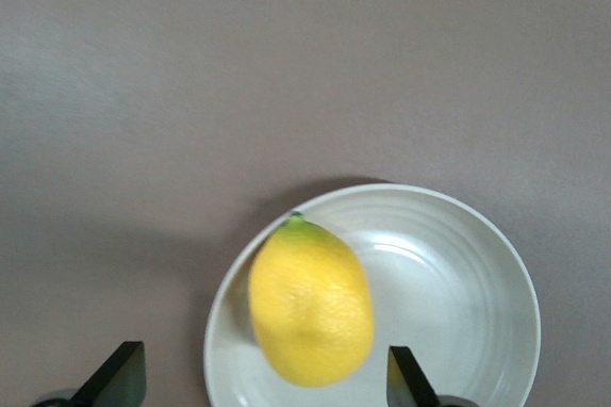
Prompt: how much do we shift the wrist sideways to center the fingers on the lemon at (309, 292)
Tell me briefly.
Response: Maybe 0.018 metres to the right.

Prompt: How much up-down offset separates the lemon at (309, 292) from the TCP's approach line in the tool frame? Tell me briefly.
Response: Go 0.023 metres up.

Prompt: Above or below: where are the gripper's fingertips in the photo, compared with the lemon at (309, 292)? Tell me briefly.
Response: The gripper's fingertips appear below the lemon at (309, 292) in the photo.

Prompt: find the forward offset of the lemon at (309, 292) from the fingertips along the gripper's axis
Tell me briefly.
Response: 0.025 metres more.

